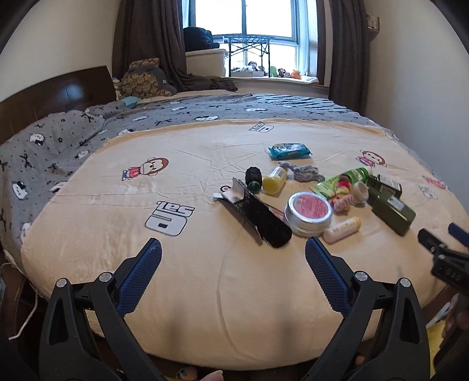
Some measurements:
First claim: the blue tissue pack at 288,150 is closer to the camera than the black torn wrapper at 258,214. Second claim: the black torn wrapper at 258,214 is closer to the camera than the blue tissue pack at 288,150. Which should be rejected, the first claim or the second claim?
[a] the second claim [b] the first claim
b

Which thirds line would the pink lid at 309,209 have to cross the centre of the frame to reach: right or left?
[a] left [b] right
a

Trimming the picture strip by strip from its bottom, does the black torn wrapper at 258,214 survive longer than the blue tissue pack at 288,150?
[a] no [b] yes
a

